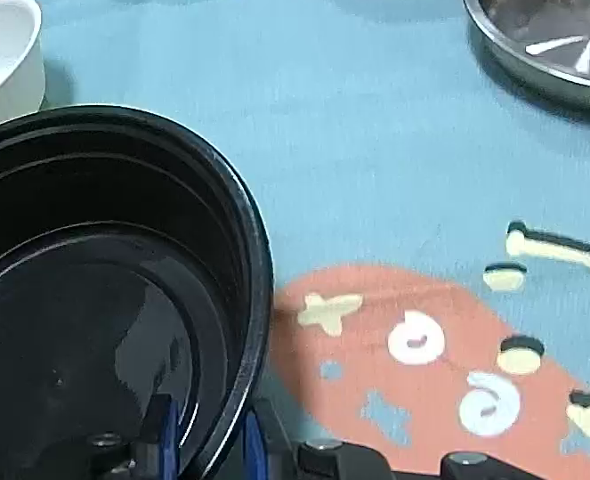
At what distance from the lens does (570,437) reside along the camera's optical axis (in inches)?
7.29

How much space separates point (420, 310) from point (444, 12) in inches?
6.54

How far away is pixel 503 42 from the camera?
25.7 cm

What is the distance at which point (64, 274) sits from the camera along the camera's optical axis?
8.30 inches

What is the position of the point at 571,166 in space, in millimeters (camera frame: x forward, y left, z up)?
(243, -109, 29)

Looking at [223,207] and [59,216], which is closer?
[223,207]

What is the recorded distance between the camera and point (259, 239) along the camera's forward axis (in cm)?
15.8

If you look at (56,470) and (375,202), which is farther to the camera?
(375,202)

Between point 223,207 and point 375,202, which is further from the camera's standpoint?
point 375,202

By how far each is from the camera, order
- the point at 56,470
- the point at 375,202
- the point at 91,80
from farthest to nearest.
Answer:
1. the point at 91,80
2. the point at 375,202
3. the point at 56,470

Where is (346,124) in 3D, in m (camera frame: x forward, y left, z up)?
(0.279, -0.022, 0.049)

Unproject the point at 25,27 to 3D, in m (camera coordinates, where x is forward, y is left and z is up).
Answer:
(0.316, 0.139, 0.114)

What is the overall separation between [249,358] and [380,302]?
3.79 inches

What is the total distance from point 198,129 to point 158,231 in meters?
0.098

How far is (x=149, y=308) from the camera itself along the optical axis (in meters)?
0.198

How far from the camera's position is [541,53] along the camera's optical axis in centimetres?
27.9

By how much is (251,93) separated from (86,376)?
161 mm

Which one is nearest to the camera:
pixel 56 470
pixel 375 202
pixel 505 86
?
pixel 56 470

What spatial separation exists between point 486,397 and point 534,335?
27 mm

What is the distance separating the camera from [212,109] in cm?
30.0

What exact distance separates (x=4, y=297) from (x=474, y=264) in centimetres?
16.4

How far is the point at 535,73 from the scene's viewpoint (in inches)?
9.91

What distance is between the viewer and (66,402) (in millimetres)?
187
